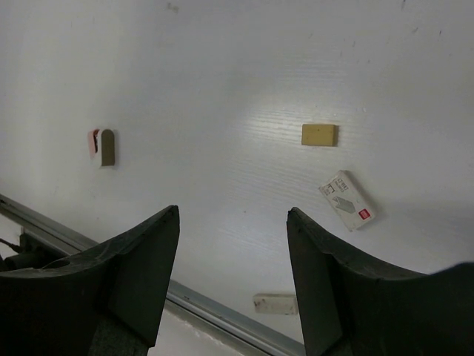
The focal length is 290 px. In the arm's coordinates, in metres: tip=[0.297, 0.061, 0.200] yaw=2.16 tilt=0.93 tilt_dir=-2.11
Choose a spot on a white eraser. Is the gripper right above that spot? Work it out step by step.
White eraser: pixel (344, 198)
Going straight down, the gripper lands at: (323, 186)
Offset right in the image ≈ 0.021 m
Offset up in the image ≈ -0.012 m
Image right, in the arm's axes = (cos(yaw), sin(yaw)) = (cos(2.16), sin(2.16)) = (-0.556, 0.831)
Image up, in the arm's axes = (-sin(yaw), cos(yaw)) = (-0.831, -0.556)
Move = offset right · image right + offset up · image up = 0.021 · (-0.556, 0.831) + (-0.012) · (-0.831, -0.556) = (-0.002, 0.024) m
New position = tip + move = (0.297, 0.061) + (-0.002, 0.024) = (0.295, 0.085) m
Length of the move = √((-0.002)² + 0.024²) = 0.024 m
Lined up (within 0.02 m)? 0.024 ≥ 0.02, so no
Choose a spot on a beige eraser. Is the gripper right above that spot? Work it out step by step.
Beige eraser: pixel (316, 135)
Going straight down, the gripper lands at: (323, 186)
Offset right in the image ≈ -0.007 m
Offset up in the image ≈ 0.052 m
Image right, in the arm's axes = (cos(yaw), sin(yaw)) = (cos(2.16), sin(2.16)) = (-0.556, 0.831)
Image up, in the arm's axes = (-sin(yaw), cos(yaw)) = (-0.831, -0.556)
Move = offset right · image right + offset up · image up = -0.007 · (-0.556, 0.831) + 0.052 · (-0.831, -0.556) = (-0.039, -0.035) m
New position = tip + move = (0.297, 0.061) + (-0.039, -0.035) = (0.258, 0.026) m
Length of the move = √((-0.039)² + (-0.035)²) = 0.052 m
Lined up (within 0.02 m)? 0.052 ≥ 0.02, so no
